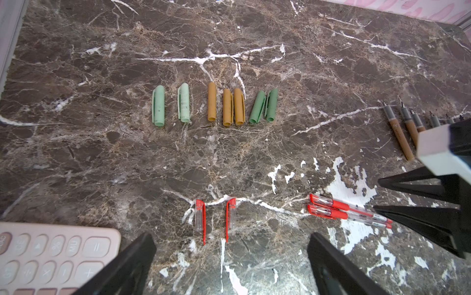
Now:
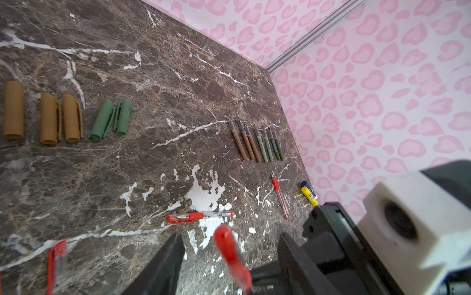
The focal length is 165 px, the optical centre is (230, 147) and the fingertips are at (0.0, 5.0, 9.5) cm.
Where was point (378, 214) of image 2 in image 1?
out of view
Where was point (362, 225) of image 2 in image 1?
out of view
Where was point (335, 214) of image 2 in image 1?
out of view
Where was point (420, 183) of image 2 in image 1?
out of view
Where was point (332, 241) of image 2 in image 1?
out of view
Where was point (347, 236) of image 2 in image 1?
out of view
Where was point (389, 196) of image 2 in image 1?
out of view
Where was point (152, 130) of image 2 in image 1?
[294, 117]
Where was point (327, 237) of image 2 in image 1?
out of view
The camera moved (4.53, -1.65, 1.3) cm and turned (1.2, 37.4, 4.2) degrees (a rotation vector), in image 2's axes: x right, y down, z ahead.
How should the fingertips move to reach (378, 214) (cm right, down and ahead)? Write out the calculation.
In image 1: out of view, so can't triangulate
Estimated depth ≈ 9.8 cm
Right of the camera ≈ 8.9 cm
Down from the camera ≈ 3.7 cm
From the fingertips = (right, down, depth) − fingertips = (8.9, 3.7, 9.8) − (0.0, 5.0, 9.5) = (8.9, -1.3, 0.3) cm
Would closing now pinch that exact spot? no
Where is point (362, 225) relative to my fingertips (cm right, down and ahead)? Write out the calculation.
In image 1: out of view, so can't triangulate
Estimated depth ≈ 13.5 cm
Right of the camera ≈ 10.9 cm
Down from the camera ≈ 6.0 cm
From the fingertips = (right, down, depth) − fingertips = (10.9, 6.0, 13.5) − (0.0, 5.0, 9.5) = (10.9, 1.0, 4.0) cm
Would closing now pinch that exact spot? no
